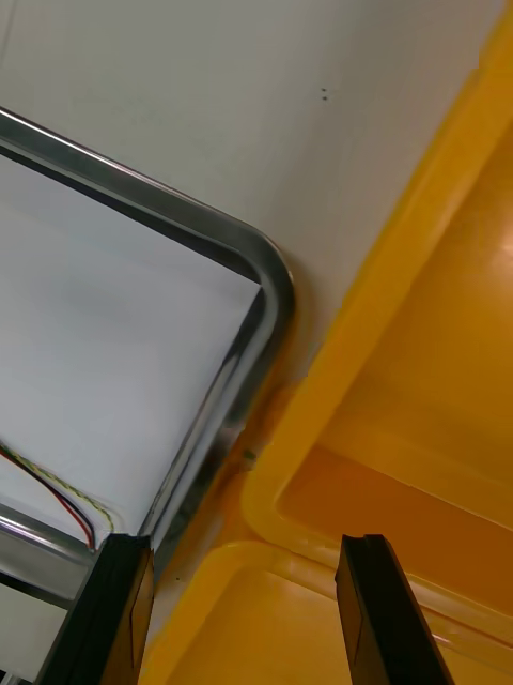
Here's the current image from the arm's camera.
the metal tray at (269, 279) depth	0.187 m
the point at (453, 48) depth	0.177 m
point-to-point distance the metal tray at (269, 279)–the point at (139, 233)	0.072 m
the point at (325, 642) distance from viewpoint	0.292 m
